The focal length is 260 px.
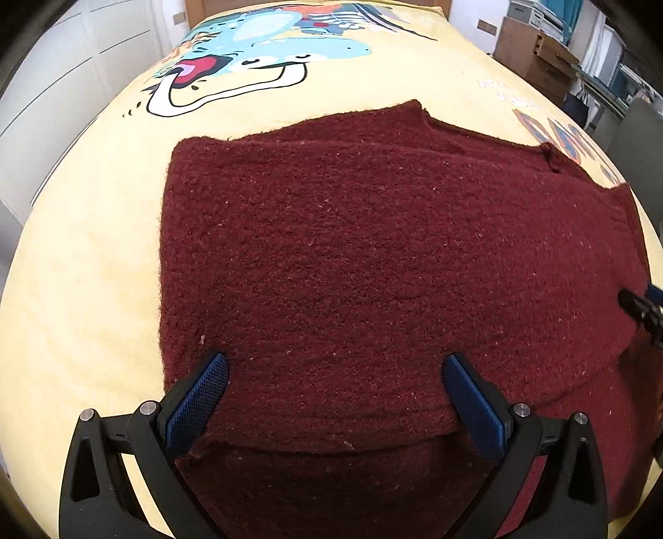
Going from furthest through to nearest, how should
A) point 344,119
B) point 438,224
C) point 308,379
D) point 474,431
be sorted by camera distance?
1. point 344,119
2. point 438,224
3. point 308,379
4. point 474,431

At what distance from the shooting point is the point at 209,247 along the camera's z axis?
11.5cm

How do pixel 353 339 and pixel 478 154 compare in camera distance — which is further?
pixel 478 154

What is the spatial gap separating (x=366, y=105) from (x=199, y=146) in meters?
0.153

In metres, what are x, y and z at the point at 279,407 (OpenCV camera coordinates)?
(-0.022, 0.053, 0.094)

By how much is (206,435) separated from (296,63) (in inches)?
16.62

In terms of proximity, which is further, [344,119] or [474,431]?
[344,119]

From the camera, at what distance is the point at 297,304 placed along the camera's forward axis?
10.9 centimetres

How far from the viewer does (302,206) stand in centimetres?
12.3

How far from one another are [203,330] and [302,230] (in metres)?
0.066

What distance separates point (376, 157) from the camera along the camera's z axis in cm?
13.5

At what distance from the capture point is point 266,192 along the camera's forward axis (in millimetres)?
125

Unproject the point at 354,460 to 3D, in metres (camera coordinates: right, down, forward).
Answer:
(0.008, 0.076, 0.087)

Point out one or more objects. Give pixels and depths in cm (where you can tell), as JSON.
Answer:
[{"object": "yellow dinosaur-print bedspread", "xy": [91, 257]}, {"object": "fuzzy dark red knitted sweater", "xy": [373, 257], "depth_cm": 11.5}]

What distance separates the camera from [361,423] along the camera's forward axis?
3.64 inches

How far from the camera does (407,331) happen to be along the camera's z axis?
0.107 m

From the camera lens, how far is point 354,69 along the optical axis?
9.98 inches

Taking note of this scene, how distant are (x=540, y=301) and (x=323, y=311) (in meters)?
0.126
